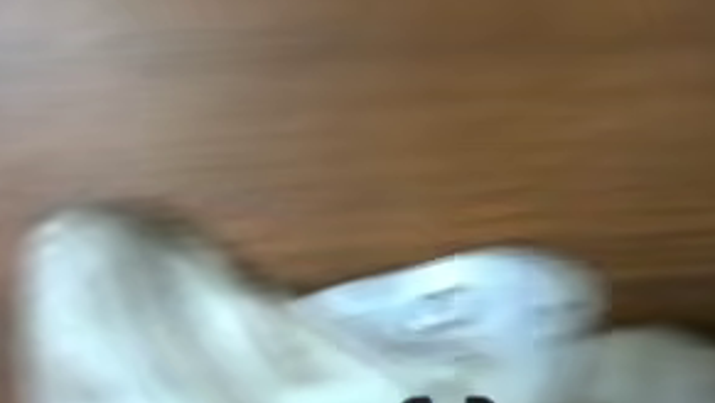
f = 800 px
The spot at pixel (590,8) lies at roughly 6 in from the camera.
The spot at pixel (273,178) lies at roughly 7 in from the camera.
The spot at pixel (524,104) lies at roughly 7 in from the camera.
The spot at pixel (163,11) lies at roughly 7 in from the camera.
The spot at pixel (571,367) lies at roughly 7 in from the camera.
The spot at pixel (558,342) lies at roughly 7 in from the camera.
